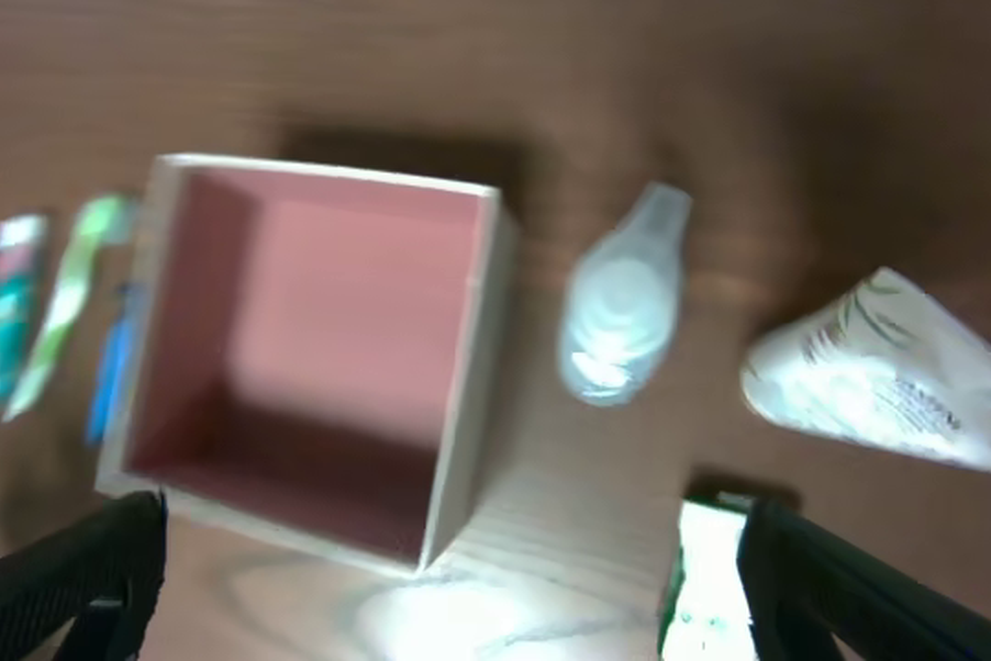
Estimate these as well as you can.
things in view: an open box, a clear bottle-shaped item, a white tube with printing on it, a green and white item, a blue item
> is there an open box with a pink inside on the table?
yes, there is
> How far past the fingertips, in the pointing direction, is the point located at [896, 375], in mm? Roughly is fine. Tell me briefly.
The point located at [896, 375]: 74 millimeters.
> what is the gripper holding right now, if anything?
the gripper doesn't seem to be holding anything, as its fingers are wide apart.
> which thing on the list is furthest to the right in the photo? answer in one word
tube
